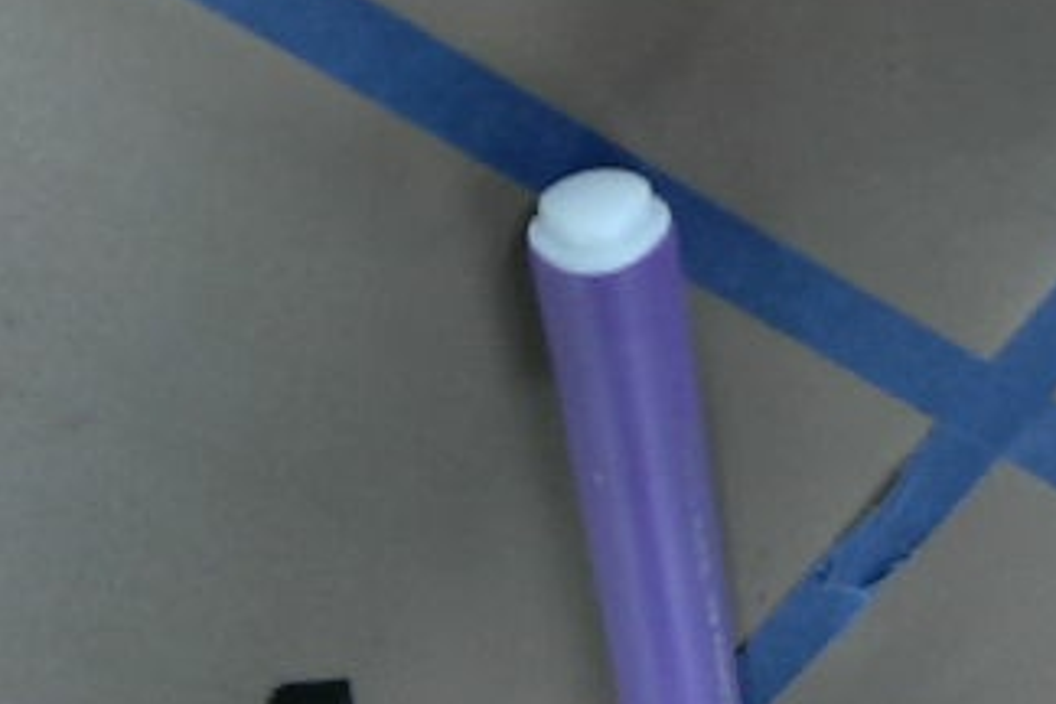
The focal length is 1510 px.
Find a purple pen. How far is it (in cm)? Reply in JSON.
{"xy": [601, 242], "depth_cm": 16.0}
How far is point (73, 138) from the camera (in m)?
0.16
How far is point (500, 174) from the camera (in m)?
0.17
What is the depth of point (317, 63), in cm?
16.0
